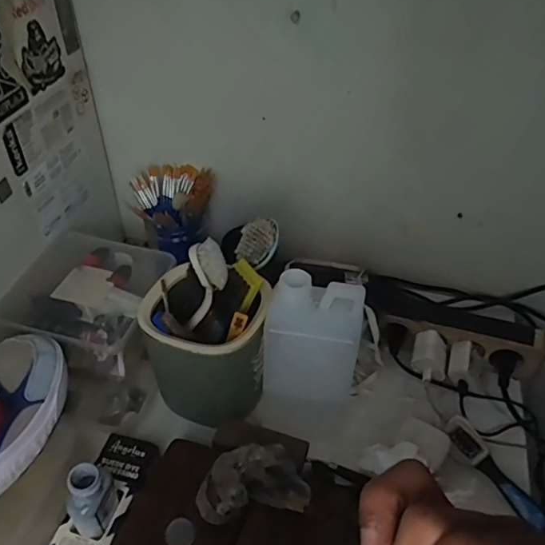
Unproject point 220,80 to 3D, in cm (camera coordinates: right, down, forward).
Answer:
(-6.3, -23.1, 64.3)

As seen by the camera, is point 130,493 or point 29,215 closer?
point 130,493

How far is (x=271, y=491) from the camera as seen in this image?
1.553 feet

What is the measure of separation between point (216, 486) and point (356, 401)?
0.680ft

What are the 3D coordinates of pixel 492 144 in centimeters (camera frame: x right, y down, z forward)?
(27.4, -15.9, 66.3)

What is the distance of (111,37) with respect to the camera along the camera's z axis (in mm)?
643

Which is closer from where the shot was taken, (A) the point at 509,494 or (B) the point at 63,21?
(A) the point at 509,494

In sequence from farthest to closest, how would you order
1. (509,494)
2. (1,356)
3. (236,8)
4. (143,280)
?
(143,280), (236,8), (509,494), (1,356)

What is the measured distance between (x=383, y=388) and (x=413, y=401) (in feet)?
0.122

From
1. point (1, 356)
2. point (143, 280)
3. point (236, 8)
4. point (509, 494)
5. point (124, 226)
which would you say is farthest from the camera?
point (124, 226)

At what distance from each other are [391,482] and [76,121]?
62.6 centimetres

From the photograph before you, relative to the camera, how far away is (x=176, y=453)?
519 mm

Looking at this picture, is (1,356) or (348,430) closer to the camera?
(1,356)

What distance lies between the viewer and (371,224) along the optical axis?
2.540 feet

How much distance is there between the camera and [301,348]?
1.563 ft

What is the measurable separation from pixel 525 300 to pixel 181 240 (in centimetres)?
49.6

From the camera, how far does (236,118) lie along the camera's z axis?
68.5 cm

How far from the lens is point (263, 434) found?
1.724ft

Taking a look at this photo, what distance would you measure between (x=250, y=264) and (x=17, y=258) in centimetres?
27.4

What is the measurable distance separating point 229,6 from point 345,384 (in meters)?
0.413

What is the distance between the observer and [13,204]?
577mm

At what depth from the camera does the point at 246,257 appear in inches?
21.26

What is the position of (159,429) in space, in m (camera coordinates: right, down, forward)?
(-0.125, 0.174, 0.566)
